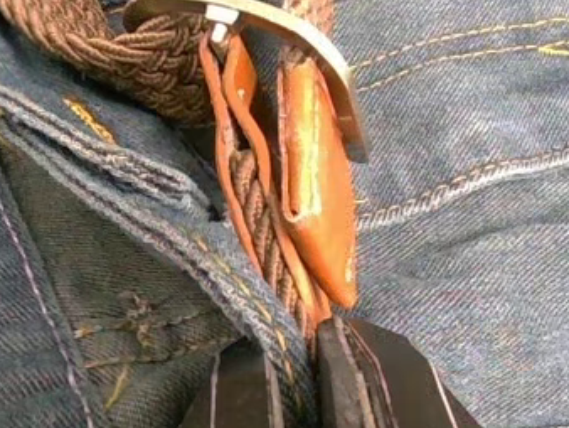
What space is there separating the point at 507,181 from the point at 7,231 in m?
0.117

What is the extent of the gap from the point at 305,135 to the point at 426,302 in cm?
6.5

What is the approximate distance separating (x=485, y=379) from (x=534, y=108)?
0.261ft

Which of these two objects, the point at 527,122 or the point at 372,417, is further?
the point at 527,122

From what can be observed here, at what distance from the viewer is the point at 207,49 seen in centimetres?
10.5

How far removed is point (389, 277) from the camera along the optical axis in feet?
0.485

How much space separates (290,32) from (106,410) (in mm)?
64

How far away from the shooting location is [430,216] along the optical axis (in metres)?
0.159

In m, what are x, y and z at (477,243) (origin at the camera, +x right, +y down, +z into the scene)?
(0.045, 0.007, 0.158)

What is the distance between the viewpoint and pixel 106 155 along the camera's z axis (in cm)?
9.9

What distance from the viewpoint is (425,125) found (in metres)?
0.172

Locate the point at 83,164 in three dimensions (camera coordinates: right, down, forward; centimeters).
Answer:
(-3.0, -0.7, 10.0)

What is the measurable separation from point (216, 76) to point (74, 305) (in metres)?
0.046

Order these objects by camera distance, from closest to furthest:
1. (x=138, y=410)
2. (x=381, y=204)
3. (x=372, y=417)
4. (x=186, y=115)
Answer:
(x=372, y=417)
(x=138, y=410)
(x=186, y=115)
(x=381, y=204)

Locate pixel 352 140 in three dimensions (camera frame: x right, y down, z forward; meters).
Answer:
(0.012, -0.012, 0.115)

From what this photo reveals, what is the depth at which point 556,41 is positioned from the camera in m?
0.199

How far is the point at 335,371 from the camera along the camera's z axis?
0.075 m

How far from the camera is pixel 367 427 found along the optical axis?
2.63 inches

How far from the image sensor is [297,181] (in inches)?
3.70

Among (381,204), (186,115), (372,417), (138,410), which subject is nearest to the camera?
(372,417)

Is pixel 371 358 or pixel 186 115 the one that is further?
pixel 186 115

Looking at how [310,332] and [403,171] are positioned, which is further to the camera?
[403,171]

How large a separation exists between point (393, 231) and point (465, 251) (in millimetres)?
18
